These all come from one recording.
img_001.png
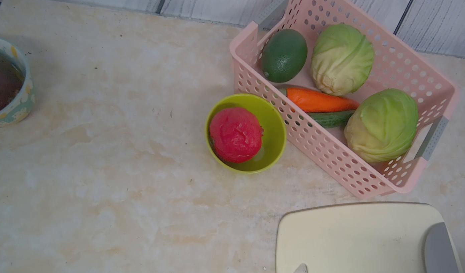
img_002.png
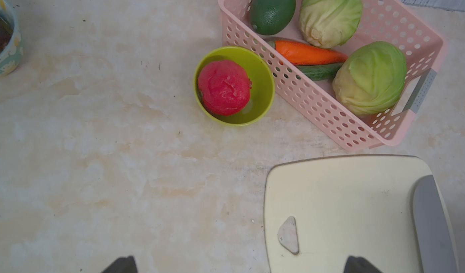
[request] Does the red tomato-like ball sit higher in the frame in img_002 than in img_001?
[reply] Yes.
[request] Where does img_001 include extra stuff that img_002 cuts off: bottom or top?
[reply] Top.
